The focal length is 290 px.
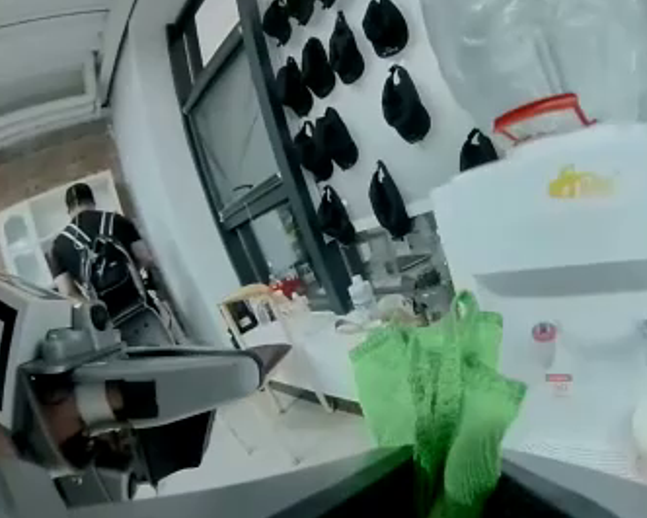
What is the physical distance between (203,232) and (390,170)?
4.688 ft

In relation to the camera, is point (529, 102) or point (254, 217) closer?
point (529, 102)

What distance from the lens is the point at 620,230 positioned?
0.502 feet

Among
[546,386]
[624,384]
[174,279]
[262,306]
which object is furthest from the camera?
[174,279]

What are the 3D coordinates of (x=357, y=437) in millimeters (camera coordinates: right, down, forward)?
(96, 726, 1093)

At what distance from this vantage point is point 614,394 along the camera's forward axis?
7.87 inches

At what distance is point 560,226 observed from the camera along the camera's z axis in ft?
0.625

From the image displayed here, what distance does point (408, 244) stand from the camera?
115.3 centimetres

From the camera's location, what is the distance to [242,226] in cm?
208.9

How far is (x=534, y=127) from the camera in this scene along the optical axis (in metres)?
0.243

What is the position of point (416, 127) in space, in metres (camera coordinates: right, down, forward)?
(0.276, -0.444, 0.925)

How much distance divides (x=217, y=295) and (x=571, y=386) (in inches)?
82.45

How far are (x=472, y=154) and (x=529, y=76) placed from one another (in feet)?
2.104

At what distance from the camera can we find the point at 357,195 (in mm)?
1254

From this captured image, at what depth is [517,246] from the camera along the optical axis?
0.224 meters

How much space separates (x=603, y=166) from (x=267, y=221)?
1.765 meters

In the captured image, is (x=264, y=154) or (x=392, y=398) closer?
(x=392, y=398)

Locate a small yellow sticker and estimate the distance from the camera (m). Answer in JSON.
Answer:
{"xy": [579, 180], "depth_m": 0.171}
